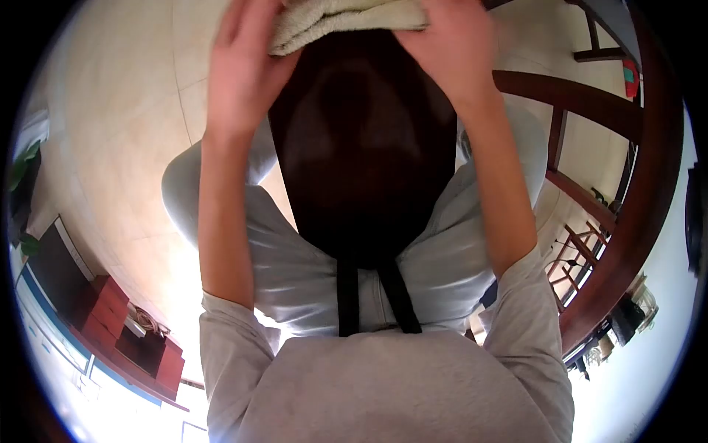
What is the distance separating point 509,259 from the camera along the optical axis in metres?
0.243

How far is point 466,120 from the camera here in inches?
7.28

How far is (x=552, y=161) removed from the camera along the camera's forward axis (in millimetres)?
636

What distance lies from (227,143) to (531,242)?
351 mm

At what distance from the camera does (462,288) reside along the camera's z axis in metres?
0.332

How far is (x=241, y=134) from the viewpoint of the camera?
6.58 inches

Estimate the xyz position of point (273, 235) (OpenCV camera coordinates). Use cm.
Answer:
(-11.2, 2.1, 29.4)

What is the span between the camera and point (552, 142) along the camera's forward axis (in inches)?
24.09

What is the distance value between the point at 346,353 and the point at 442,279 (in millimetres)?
175

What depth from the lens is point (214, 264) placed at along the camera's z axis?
225mm

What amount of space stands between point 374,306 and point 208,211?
0.869 feet

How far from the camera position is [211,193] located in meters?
0.187

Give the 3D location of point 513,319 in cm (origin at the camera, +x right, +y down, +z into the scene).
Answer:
(18.8, 11.8, 20.5)

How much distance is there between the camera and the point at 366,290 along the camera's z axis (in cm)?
33.5

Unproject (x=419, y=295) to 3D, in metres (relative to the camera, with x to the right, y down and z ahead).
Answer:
(0.095, 0.113, 0.322)
